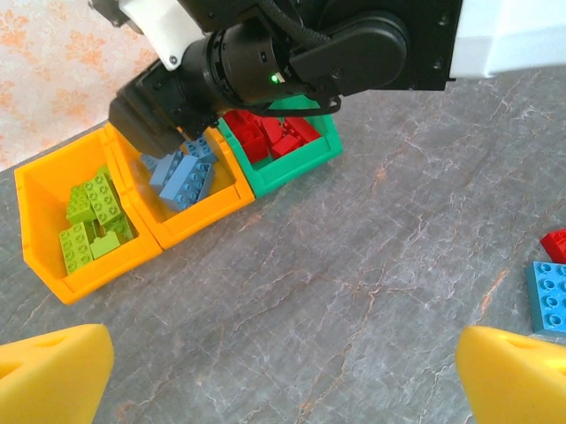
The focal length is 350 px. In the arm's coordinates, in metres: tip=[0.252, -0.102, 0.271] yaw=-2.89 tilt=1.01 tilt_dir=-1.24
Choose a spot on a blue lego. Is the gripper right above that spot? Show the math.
Blue lego: pixel (545, 276)
Spot straight below the gripper: (323, 400)
Offset right in the image ≈ 0.212 m
Offset up in the image ≈ 0.097 m
Image right, in the arm's axes = (cos(yaw), sin(yaw)) = (cos(-2.89), sin(-2.89)) = (-0.969, -0.249)
Image up, in the arm's axes = (-sin(yaw), cos(yaw)) = (0.249, -0.969)
Move = offset right × image right + offset up × image up = 0.212 × (-0.969, -0.249) + 0.097 × (0.249, -0.969) = (-0.181, -0.147) m
New position = tip + move = (0.252, -0.102) + (-0.181, -0.147) = (0.071, -0.249) m
Length of the move = √((-0.181)² + (-0.147)²) = 0.233 m
Lined up (within 0.02 m)? 0.233 ≥ 0.02, so no
